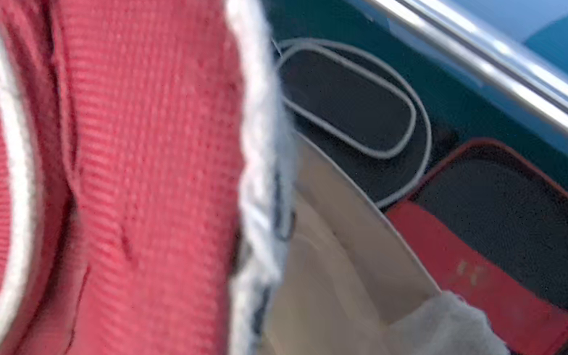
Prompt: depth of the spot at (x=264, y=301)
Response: I'd say 61 millimetres.

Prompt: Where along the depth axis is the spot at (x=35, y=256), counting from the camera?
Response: The depth is 82 millimetres.

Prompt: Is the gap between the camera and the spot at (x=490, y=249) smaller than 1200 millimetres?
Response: yes

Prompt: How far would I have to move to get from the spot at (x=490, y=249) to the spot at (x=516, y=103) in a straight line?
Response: Straight line: 149 millimetres.

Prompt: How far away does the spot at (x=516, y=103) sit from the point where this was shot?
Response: Roughly 577 millimetres.

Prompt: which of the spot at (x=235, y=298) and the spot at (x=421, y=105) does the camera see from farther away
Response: The spot at (x=421, y=105) is further away.

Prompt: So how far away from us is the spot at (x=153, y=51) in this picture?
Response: I'd estimate 61 millimetres.

